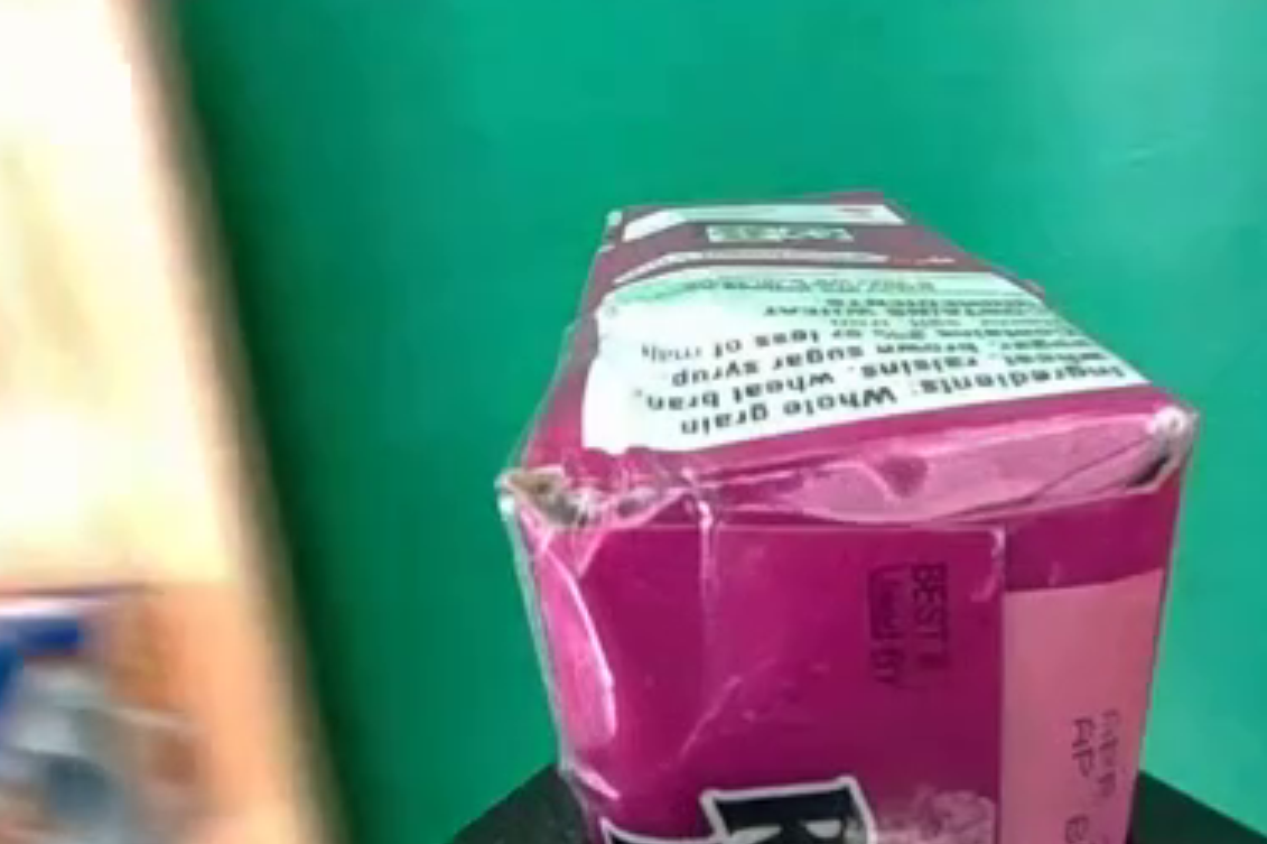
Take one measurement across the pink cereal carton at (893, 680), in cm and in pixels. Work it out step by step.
Physical size: about 4.0 cm
Opposite edges: (549, 680), (1147, 680)
Apparent size = 1147 - 549 = 598 px
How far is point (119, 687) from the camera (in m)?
0.270
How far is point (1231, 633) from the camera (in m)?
0.273
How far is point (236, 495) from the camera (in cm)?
27.3
